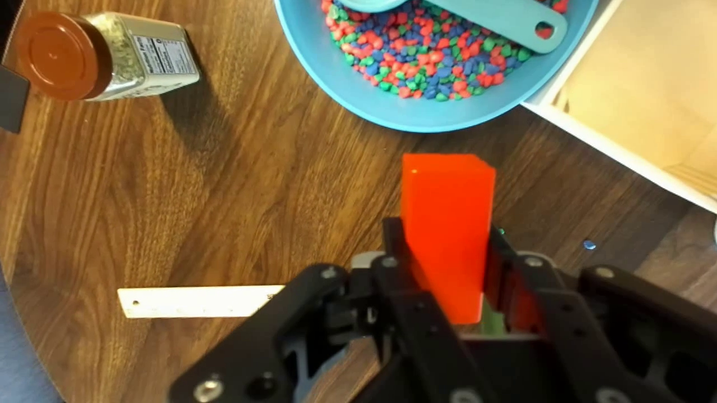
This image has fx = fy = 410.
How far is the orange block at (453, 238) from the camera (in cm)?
15.2
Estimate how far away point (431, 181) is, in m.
0.145
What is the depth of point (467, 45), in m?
0.248
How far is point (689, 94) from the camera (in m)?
0.275
